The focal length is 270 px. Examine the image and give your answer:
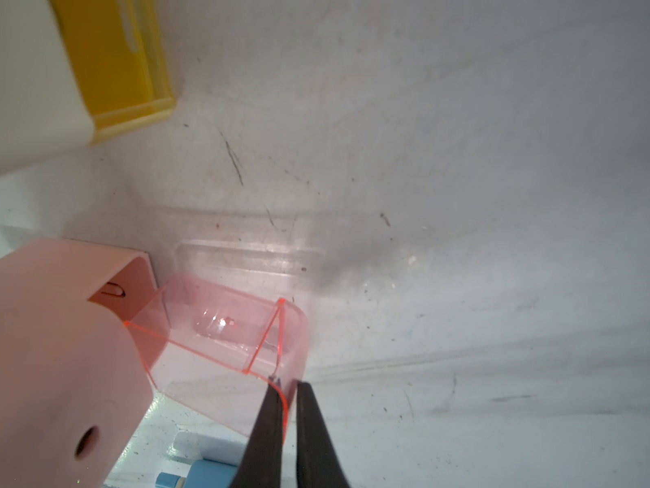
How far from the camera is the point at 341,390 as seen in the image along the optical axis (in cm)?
14.1

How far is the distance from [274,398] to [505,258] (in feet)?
0.275

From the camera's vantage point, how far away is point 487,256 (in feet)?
0.314

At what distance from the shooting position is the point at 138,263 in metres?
0.107

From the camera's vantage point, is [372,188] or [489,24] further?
[372,188]

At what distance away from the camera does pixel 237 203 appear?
94 millimetres

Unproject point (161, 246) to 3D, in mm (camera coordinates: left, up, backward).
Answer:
(68, -1, -106)

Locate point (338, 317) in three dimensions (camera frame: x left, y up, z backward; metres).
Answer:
(-0.005, -0.029, -0.117)

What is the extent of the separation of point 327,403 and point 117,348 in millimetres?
107

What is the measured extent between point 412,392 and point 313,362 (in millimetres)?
48

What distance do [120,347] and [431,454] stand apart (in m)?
0.166

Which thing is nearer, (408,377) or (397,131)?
(397,131)

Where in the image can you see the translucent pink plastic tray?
(230,338)

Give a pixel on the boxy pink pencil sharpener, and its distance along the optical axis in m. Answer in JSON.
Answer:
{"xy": [15, 359], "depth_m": 0.062}

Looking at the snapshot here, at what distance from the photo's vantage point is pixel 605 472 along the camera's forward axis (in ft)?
0.486

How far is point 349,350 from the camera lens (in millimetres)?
125

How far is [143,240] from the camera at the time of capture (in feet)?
0.347

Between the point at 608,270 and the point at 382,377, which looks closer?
the point at 608,270

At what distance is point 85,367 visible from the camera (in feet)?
0.239
